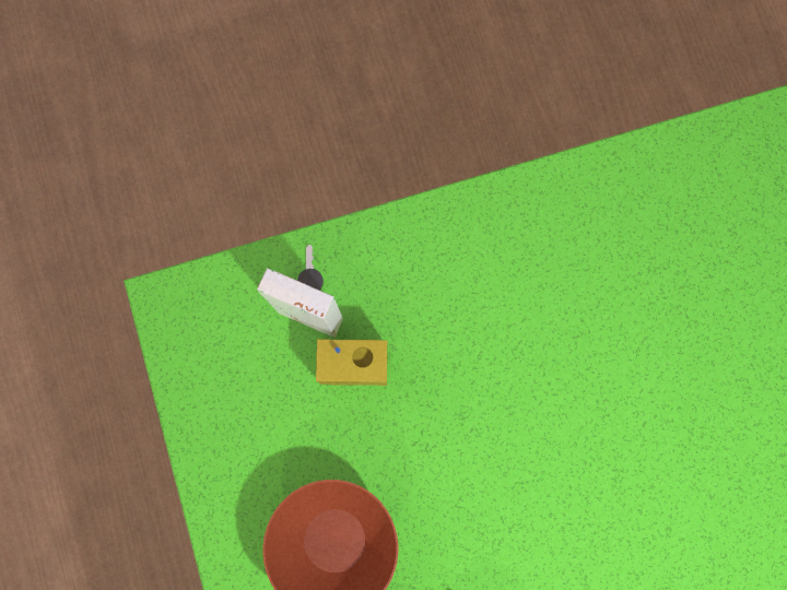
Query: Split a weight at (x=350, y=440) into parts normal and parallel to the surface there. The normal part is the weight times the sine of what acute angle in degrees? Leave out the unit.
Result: 90
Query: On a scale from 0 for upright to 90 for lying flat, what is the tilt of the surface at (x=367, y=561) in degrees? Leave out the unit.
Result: 39
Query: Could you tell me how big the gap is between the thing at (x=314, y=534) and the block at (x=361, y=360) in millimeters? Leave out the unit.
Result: 88
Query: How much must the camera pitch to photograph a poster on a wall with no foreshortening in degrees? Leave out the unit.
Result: 81
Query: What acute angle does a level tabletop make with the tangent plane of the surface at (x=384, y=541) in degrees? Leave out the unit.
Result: 60
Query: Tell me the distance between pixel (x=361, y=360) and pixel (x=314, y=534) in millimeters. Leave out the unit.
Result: 175
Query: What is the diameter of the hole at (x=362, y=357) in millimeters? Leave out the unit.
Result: 19
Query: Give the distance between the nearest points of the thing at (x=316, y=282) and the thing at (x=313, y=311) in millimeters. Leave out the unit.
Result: 9
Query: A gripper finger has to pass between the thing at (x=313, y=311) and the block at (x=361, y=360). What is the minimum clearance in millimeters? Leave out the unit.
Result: 8
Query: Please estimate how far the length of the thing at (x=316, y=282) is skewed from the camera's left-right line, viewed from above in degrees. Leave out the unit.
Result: 71
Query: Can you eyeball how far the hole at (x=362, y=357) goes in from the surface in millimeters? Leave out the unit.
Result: 13
